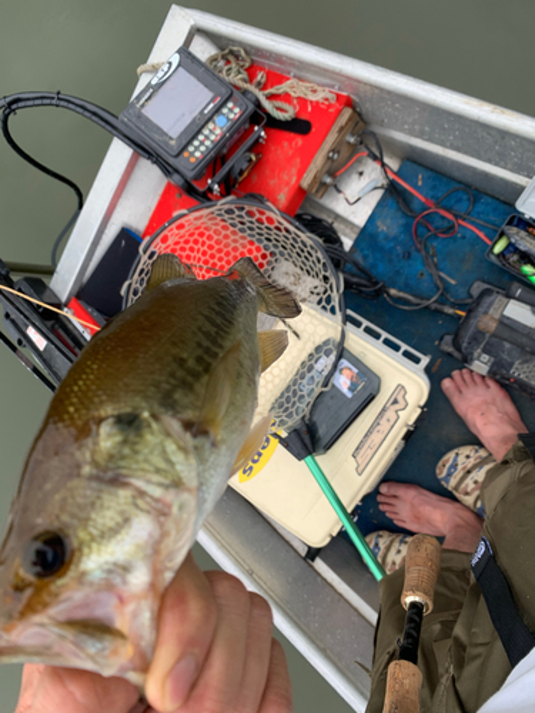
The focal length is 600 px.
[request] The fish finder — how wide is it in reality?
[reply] 230 mm
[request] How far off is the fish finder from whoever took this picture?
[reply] 1040 mm
